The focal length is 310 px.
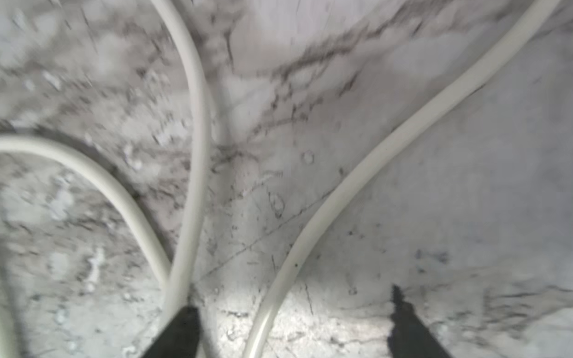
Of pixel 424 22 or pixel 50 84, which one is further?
pixel 50 84

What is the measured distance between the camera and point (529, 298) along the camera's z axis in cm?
12.5

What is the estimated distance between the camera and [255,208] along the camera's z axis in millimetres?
137

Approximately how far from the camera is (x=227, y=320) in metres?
0.142

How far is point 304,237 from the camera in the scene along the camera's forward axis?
135 millimetres

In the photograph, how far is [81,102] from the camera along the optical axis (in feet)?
0.470

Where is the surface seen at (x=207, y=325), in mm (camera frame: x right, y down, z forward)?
(-35, 60, 143)

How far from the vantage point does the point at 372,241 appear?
0.432ft

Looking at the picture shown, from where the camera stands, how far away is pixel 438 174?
126 millimetres

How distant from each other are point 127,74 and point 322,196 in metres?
0.102

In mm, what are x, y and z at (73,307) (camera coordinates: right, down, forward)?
(-98, 54, 151)

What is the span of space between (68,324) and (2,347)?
35mm

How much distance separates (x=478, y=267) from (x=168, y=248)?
132 millimetres

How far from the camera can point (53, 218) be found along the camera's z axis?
0.489 feet

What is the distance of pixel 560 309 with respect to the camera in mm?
124

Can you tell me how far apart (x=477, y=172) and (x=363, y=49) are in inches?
2.61

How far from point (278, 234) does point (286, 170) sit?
2.6 cm

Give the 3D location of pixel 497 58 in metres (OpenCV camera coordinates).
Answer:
(0.086, -0.046, 0.119)

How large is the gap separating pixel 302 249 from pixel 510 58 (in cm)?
11.2
